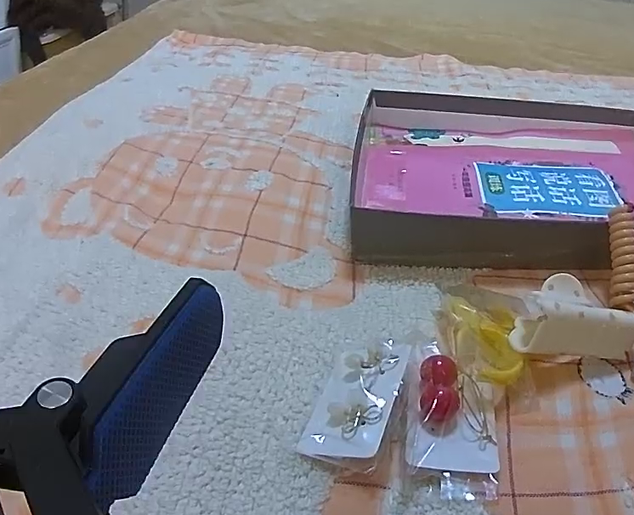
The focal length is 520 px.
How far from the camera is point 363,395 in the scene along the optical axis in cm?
22.5

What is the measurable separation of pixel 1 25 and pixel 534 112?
5.065 feet

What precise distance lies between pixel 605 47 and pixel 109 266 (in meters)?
0.981

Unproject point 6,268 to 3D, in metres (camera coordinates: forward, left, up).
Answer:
(0.309, 0.210, -0.019)

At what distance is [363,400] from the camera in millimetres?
223

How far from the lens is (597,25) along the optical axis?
1.082m

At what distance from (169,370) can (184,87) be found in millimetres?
547

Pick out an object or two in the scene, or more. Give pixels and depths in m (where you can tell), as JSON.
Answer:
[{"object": "shallow brown box", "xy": [437, 236], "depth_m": 0.315}, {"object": "orange spiral tie", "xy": [625, 263]}, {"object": "bag", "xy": [484, 339], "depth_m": 0.245}]

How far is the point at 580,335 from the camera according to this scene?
231 mm

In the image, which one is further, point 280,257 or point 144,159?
point 144,159

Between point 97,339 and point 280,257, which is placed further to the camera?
point 280,257

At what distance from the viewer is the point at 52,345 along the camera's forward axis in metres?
0.261

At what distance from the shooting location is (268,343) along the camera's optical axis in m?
0.273

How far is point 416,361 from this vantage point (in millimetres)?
258

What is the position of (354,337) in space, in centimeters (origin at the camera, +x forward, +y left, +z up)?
(27.7, -1.9, -4.3)

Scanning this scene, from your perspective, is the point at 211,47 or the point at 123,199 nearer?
the point at 123,199

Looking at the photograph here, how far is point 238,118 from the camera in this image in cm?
51.5

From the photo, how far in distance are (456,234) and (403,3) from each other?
1.031m
